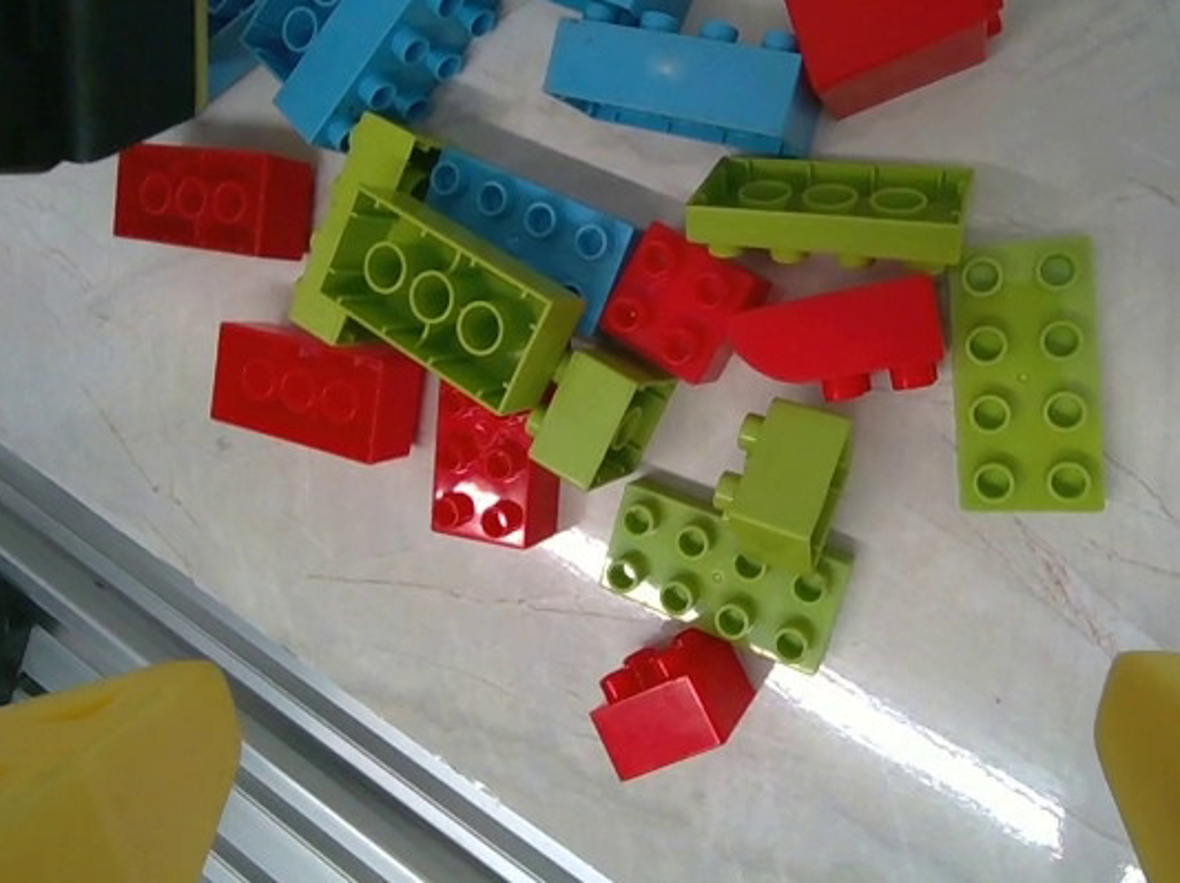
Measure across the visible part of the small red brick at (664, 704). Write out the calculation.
Real span ≈ 4.2 cm
Endpoints: (597, 734), (745, 669)
Span in pixels = sqrt((745 - 597)^2 + (734 - 669)^2) = 162 px
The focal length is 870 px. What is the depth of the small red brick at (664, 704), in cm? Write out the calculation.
Distance = focal length * real span / span in pixels = 870 * 4.2 / 162 = 22.6 cm
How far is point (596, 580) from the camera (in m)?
0.26
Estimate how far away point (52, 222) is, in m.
0.33
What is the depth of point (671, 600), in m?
0.23
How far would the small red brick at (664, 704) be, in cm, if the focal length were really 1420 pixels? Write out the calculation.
Distance = focal length * real span / span in pixels = 1420 * 4.2 / 162 = 36.8 cm
